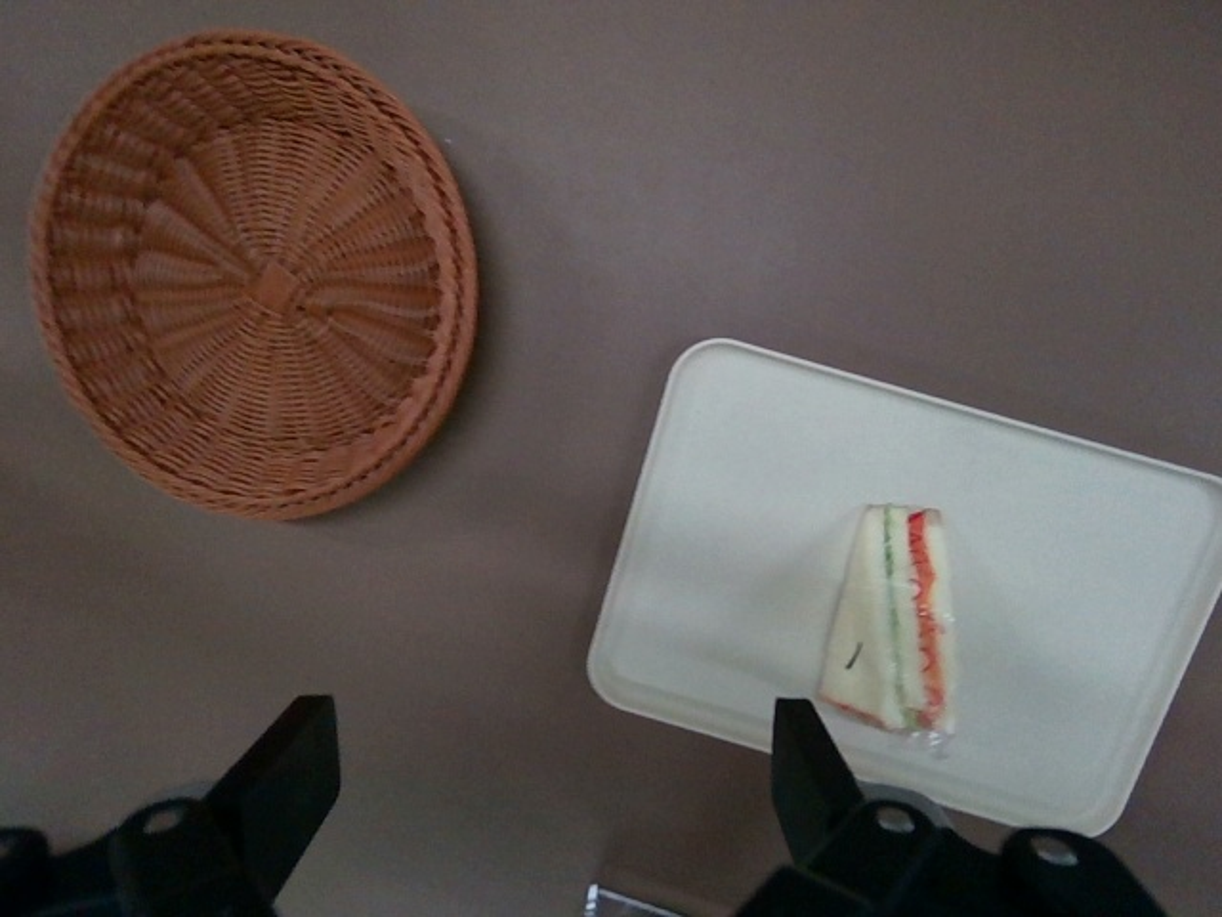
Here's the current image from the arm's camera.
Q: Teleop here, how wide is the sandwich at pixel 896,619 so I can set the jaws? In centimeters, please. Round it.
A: 7 cm
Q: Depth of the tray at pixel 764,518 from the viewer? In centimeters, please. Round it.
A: 50 cm
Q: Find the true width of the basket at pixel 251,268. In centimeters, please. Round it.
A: 29 cm
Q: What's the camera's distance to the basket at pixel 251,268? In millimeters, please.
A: 492 mm
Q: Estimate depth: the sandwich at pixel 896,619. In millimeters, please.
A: 457 mm
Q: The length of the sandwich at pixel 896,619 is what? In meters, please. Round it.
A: 0.14 m
